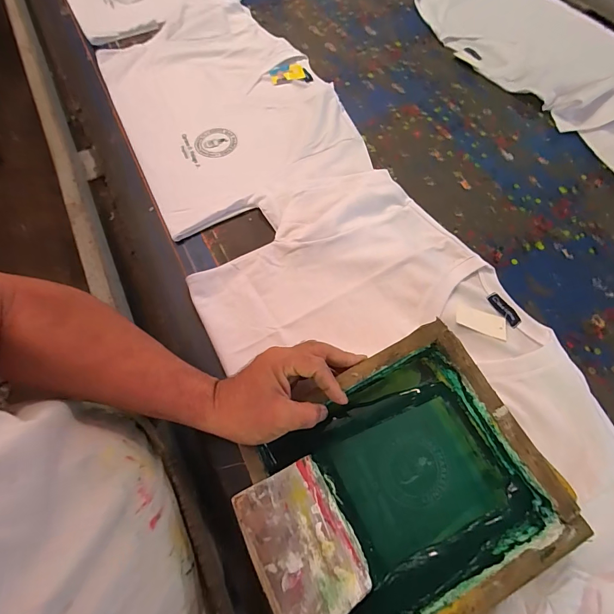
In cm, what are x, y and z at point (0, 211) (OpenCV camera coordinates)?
(-133.8, -42.9, 165.3)

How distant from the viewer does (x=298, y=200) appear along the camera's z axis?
0.570 m

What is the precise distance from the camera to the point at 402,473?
39.7cm

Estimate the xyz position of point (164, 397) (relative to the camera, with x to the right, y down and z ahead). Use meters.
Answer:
(-0.136, 0.085, 0.365)

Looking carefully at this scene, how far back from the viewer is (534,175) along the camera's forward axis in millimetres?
585

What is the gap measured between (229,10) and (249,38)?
0.087 meters

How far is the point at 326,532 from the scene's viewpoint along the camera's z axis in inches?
14.09

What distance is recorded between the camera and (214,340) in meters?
0.484

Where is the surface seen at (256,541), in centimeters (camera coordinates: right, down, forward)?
(-4.1, 19.9, 32.8)

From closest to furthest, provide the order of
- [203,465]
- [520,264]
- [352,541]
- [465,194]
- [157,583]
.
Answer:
[157,583], [352,541], [203,465], [520,264], [465,194]

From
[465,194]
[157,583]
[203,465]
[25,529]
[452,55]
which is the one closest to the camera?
[25,529]

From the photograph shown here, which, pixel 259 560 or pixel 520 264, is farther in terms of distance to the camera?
pixel 520 264

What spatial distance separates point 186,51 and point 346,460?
0.837 metres

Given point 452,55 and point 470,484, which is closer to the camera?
point 470,484

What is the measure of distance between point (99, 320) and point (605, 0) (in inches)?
51.03

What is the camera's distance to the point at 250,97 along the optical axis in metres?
0.685

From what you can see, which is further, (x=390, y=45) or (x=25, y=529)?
(x=390, y=45)

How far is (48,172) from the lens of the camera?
179.6cm

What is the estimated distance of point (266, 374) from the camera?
1.211ft

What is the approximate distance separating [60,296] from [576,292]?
64.7cm

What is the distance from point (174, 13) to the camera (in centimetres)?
77.2

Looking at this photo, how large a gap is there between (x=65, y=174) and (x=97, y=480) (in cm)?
54.1

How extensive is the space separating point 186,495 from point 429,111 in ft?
2.408
